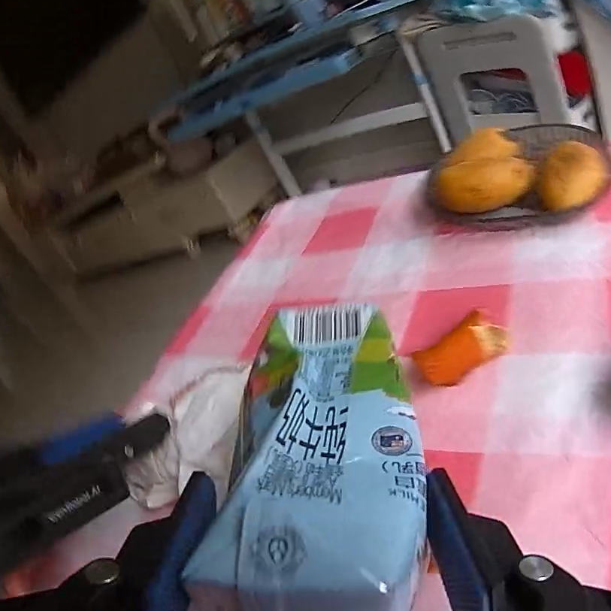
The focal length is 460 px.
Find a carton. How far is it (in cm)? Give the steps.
Pixel: (319, 503)
Edge pixels: (241, 469), (426, 515)
Size in the image = sqrt((426 - 241)^2 + (515 - 469)^2) = 191 px
True size: about 4.3 cm
Depth = focal length * true size / size in the image = 460 * 4.3 / 191 = 10.4 cm
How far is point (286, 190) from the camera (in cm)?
163.6
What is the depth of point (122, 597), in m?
0.071
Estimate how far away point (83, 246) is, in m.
2.145
